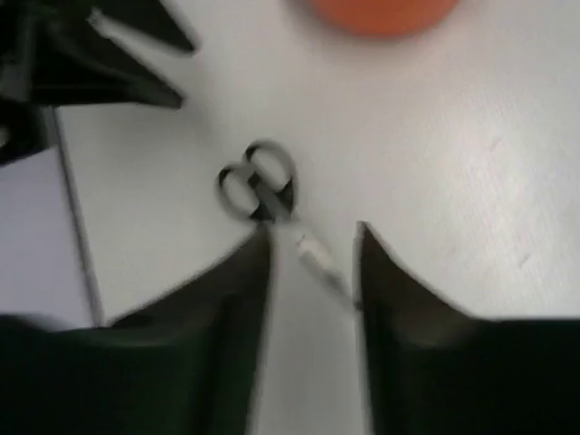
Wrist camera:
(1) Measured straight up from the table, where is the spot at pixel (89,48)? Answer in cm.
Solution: Roughly 17.7 cm.
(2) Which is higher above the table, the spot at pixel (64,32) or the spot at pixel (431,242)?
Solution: The spot at pixel (64,32).
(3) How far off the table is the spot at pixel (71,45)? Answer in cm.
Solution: Roughly 18.4 cm.
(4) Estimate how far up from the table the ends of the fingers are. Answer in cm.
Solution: Roughly 23.4 cm.
